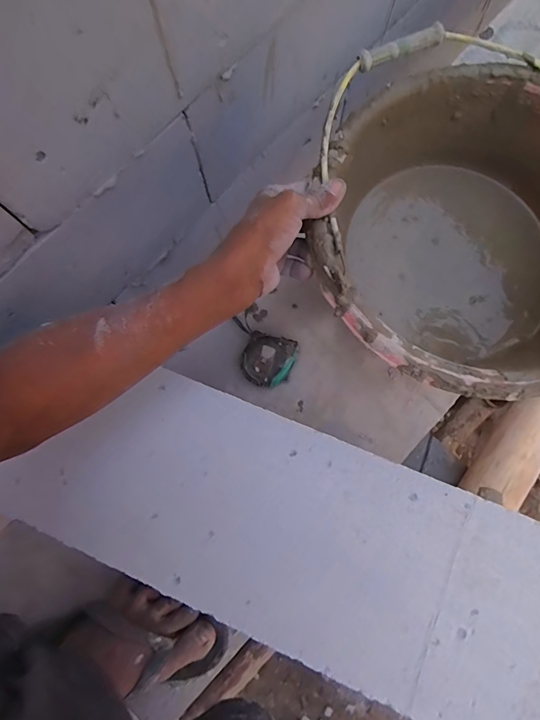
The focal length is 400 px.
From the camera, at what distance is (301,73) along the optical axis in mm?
624

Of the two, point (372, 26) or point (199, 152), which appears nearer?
point (199, 152)

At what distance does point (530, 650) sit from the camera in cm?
35.0

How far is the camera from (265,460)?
0.40 meters

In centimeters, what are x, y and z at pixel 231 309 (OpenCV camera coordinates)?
(-3.1, -4.1, 32.1)

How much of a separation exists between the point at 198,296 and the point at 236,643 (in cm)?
41.2

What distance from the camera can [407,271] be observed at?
1.349 ft

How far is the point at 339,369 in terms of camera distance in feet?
1.68

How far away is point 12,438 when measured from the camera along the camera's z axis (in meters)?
0.28

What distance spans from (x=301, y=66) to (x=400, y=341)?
1.740 ft

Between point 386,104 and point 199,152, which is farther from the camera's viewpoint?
point 199,152

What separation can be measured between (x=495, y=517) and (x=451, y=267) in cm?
24.5

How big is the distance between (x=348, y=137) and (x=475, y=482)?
19.40 inches

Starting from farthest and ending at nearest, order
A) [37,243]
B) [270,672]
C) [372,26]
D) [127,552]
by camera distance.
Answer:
[270,672] > [372,26] > [37,243] > [127,552]

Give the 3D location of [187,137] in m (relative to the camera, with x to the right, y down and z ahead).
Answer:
(-0.108, -0.293, 0.527)

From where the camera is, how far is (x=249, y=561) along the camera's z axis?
1.273 ft

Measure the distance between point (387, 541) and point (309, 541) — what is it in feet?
0.24

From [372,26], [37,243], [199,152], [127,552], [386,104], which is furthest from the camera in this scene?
[372,26]

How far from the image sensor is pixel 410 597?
36.5 cm

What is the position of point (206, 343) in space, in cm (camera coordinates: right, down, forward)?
(-8.5, -2.2, 53.6)

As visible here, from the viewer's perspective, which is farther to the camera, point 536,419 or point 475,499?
point 536,419

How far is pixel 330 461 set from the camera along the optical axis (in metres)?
0.40

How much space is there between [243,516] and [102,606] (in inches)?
8.67
